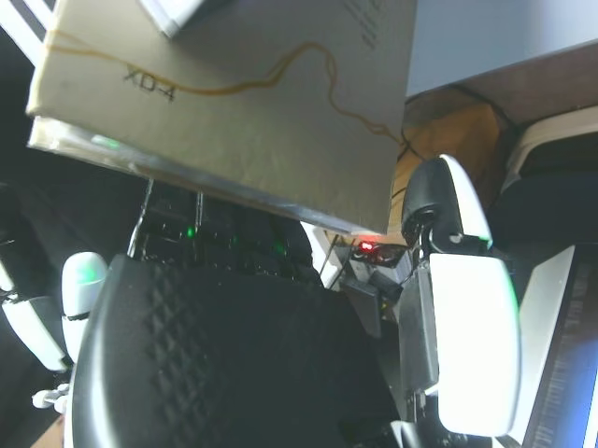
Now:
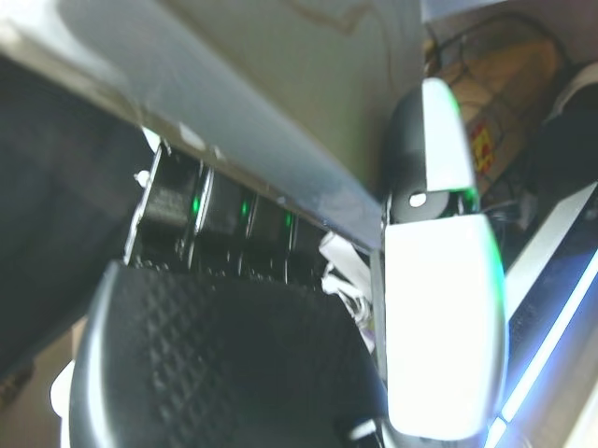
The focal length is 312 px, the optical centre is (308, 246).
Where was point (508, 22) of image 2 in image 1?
[442, 91]
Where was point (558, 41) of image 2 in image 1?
[496, 104]
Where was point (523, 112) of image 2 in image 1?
[477, 181]
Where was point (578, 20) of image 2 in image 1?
[513, 83]
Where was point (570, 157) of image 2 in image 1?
[537, 220]
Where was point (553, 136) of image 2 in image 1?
[515, 202]
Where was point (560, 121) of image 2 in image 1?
[519, 187]
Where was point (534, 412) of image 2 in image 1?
out of view
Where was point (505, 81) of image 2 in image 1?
[451, 152]
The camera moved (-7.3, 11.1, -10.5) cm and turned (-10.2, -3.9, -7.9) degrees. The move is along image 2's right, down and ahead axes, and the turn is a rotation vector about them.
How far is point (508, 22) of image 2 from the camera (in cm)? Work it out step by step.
Same point in image 1: (442, 91)
Lens distortion: too large to triangulate
Depth ≈ 71.6 cm
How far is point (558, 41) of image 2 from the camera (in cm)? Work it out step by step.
Same point in image 1: (496, 104)
Lens distortion: too large to triangulate
Depth ≈ 66.4 cm
